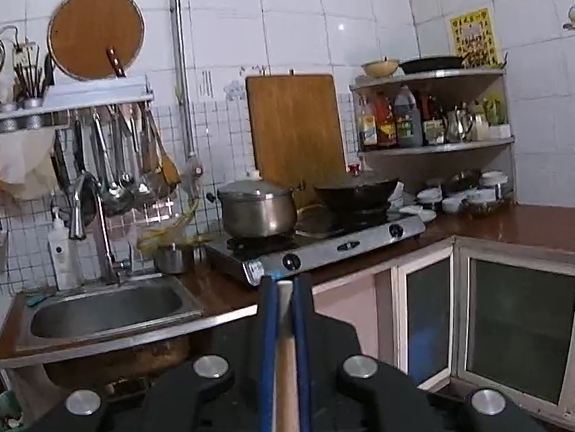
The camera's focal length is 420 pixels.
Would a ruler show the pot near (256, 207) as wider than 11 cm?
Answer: yep
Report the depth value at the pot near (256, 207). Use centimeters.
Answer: The z-distance from the camera to the pot near (256, 207) is 126 cm.
